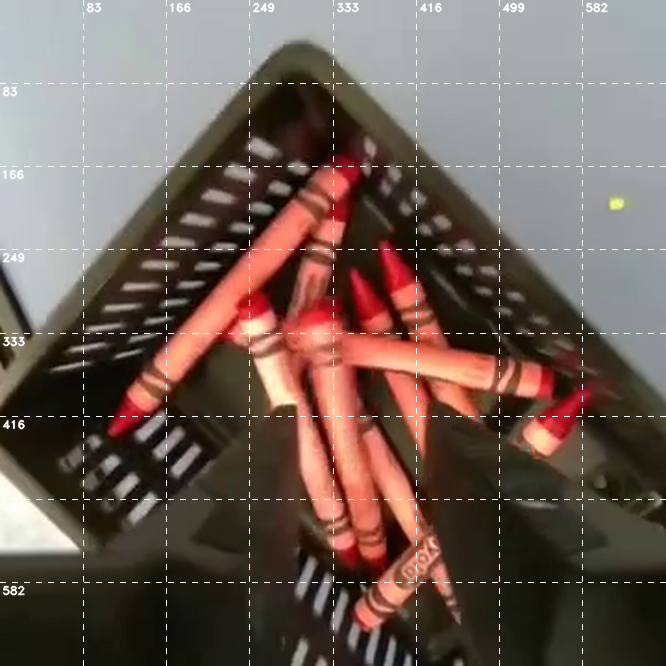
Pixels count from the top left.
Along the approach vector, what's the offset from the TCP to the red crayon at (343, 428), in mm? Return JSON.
{"value_mm": 43}
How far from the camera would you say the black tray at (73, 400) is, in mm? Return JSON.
{"value_mm": 145}
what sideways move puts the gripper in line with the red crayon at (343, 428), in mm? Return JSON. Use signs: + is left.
{"left_mm": 2}
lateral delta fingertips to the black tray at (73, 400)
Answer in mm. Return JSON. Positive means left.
{"left_mm": 68}
